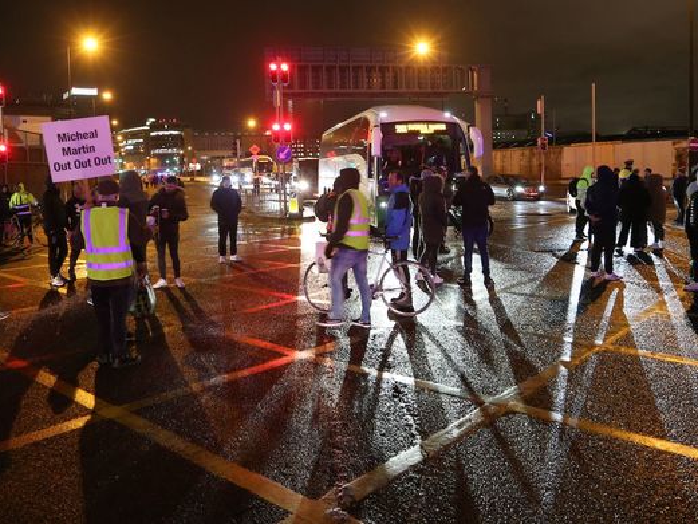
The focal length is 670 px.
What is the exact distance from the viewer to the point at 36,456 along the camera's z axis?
4594 mm

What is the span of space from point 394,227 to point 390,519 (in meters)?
5.84

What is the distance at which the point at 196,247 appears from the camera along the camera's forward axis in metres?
16.8

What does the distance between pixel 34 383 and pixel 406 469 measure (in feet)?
12.6

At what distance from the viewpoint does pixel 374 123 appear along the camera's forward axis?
18.5m

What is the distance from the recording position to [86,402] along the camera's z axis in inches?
224

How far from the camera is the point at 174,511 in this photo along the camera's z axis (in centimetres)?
375

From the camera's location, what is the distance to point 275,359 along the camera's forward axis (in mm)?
6731

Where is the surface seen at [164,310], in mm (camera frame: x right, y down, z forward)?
(-2518, 658, 9268)

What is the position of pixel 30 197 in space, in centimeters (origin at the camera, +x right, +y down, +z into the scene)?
(-863, -174, 1856)

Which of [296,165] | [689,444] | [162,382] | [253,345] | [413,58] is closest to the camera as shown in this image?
[689,444]

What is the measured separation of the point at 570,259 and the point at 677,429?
28.3 feet

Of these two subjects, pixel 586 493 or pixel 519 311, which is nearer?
pixel 586 493

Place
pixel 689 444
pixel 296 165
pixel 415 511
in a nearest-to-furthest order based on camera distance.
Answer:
pixel 415 511 → pixel 689 444 → pixel 296 165

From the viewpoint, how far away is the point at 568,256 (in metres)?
13.3

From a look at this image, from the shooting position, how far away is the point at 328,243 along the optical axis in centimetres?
766

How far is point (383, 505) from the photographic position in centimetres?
375

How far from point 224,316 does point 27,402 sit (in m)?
3.24

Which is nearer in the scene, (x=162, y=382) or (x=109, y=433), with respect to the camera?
(x=109, y=433)

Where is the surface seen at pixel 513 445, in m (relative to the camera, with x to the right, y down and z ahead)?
(1.11, 1.23, 4.47)

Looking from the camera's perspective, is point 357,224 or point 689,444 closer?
point 689,444

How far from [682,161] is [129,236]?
35777mm

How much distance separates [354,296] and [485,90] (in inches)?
1470
